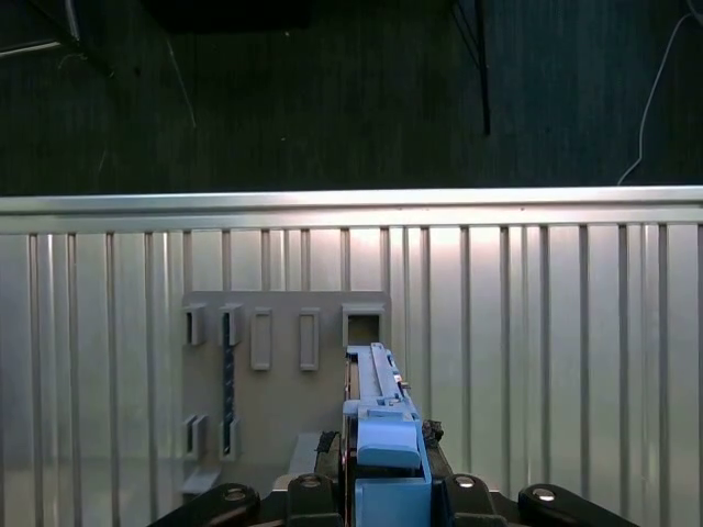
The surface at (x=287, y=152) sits 125.7 centimetres from the camera.
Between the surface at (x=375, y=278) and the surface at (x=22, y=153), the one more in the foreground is the surface at (x=375, y=278).
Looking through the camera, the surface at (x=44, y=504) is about 43.8 centimetres away.
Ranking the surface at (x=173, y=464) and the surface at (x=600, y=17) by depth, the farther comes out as the surface at (x=600, y=17).
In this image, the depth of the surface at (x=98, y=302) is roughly 43.4 centimetres.
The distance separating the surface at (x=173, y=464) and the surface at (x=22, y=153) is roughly 127.1 centimetres.
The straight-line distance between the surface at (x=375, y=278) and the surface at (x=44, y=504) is 40.8 centimetres.
